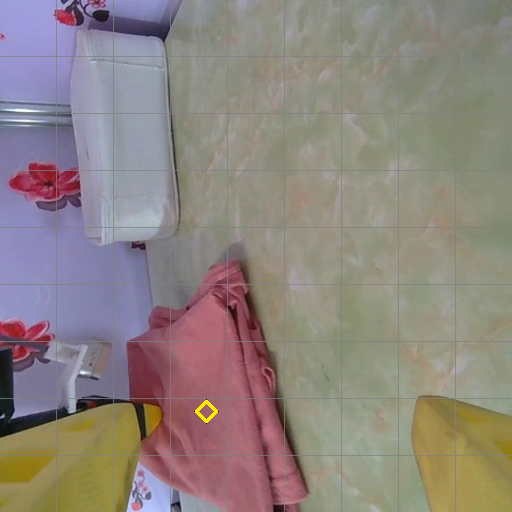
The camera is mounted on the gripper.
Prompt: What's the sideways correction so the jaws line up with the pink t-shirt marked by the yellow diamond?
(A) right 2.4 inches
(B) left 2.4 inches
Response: B

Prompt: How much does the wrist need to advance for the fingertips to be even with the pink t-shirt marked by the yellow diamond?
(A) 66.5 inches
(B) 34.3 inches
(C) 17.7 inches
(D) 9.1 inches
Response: D

